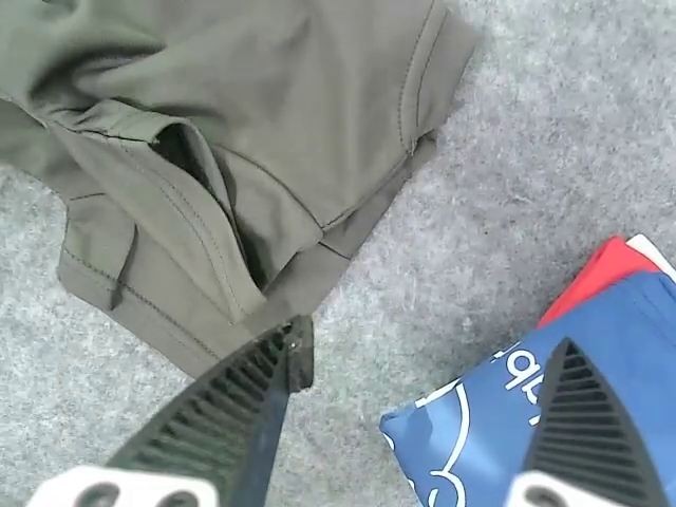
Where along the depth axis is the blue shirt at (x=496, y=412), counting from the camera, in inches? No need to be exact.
9
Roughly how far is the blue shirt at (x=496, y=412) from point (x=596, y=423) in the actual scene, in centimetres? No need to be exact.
15
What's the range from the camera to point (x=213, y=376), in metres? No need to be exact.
0.10
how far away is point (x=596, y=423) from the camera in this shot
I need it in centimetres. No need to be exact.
9
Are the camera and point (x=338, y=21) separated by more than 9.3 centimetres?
Yep.
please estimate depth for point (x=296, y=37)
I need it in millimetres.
225
